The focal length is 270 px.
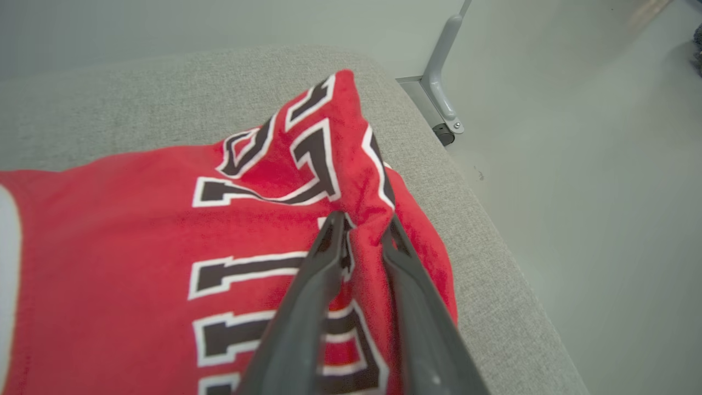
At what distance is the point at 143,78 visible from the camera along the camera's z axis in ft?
0.758

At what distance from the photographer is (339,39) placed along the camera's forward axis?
0.563 metres

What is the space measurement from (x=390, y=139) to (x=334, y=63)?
0.132 m

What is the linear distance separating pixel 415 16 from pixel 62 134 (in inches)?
24.87

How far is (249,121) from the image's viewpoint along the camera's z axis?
223 millimetres

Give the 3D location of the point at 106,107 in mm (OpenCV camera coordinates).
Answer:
(-193, -70, 205)

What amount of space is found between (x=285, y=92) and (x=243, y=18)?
1.102 feet

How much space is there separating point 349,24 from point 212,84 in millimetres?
419

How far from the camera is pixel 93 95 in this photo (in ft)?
0.691

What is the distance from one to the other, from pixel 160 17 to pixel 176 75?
0.300m

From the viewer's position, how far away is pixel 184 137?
201 millimetres

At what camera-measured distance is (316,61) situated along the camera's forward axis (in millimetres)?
302

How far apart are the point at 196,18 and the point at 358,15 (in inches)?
11.92

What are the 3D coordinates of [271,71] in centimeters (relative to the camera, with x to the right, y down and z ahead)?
(-8.0, -12.6, 27.0)

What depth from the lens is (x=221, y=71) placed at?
0.836 ft

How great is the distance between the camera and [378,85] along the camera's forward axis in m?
0.291

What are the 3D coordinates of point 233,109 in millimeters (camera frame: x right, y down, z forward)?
(-99, -73, 227)

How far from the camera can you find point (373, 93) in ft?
0.918
